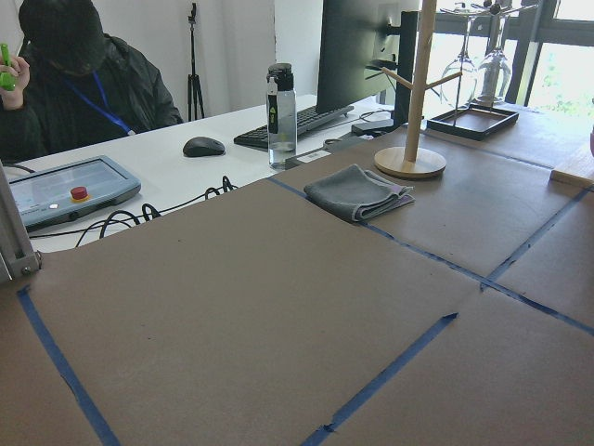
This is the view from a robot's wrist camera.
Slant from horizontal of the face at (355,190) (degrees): 2
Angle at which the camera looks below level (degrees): 30
